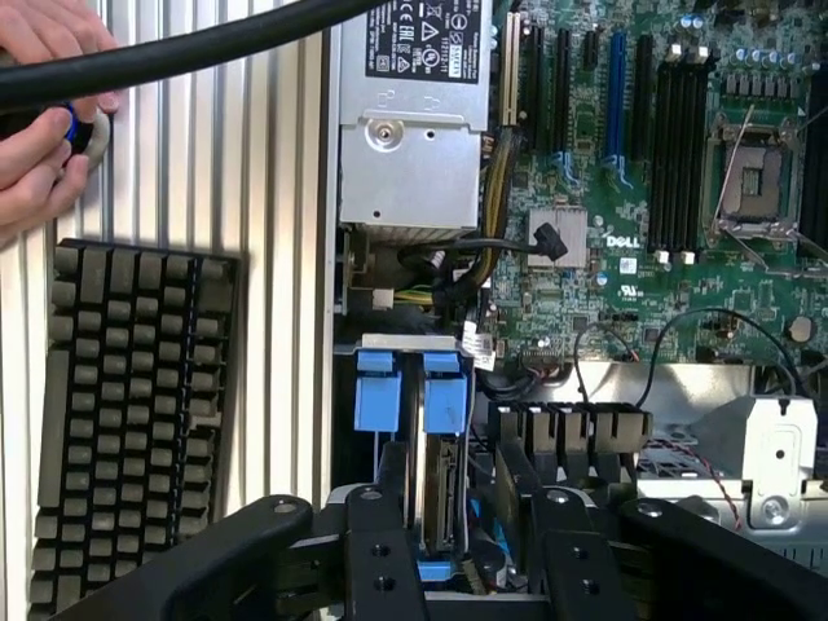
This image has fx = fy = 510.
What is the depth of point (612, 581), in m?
0.079
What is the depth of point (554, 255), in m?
0.329
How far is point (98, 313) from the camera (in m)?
0.355
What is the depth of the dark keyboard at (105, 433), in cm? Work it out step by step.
Physical size ≈ 12.2 cm
Edges: (43, 428), (219, 444)
Apparent size = √((219 - 43)² + (444 - 428)²) = 177 px
Distance = focal length · physical size / apparent size = 510 · 12.2 / 177 = 35.2 cm
